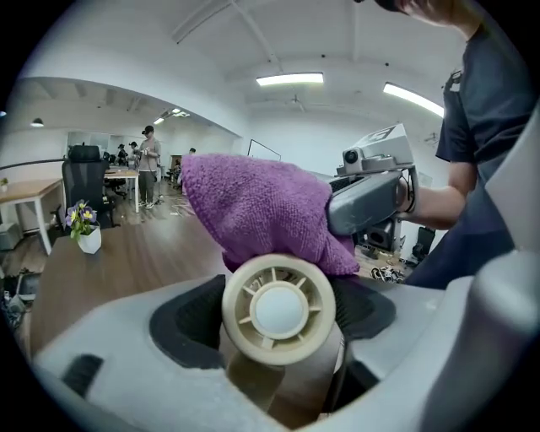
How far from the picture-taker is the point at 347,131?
2514 mm

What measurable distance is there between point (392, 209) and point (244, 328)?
0.458 ft

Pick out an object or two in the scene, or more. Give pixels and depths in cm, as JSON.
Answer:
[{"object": "small beige fan", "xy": [278, 310], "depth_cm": 6.2}]

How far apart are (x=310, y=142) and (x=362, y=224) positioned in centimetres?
347.0

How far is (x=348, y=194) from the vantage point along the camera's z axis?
0.077m

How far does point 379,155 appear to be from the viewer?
119 millimetres

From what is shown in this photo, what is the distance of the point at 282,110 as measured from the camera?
2.987 meters

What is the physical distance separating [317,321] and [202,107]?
11.328 ft

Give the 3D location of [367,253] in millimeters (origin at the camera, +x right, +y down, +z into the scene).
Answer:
(2097, 909, 2435)

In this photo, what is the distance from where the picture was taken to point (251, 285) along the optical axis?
75 millimetres

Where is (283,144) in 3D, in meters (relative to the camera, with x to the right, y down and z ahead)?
(0.257, -1.848, 3.180)

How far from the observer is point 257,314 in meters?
0.063

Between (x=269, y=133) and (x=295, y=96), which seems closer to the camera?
(x=295, y=96)

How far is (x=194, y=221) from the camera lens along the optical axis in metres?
0.595

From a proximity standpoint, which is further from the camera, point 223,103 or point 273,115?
point 273,115

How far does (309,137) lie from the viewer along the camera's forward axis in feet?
9.514

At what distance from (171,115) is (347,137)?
5.594 metres

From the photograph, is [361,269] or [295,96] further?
[295,96]
